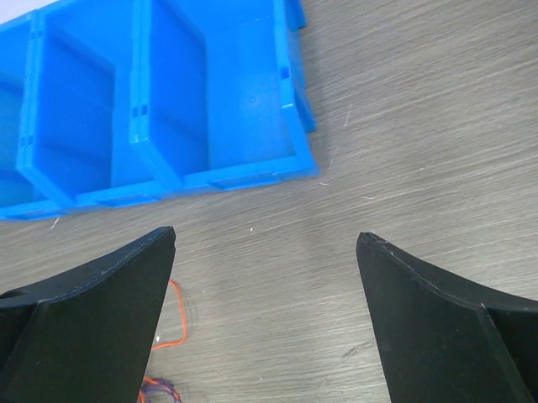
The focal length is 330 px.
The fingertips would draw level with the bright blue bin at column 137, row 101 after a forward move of 7.6 inches.
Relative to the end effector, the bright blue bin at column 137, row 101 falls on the left.
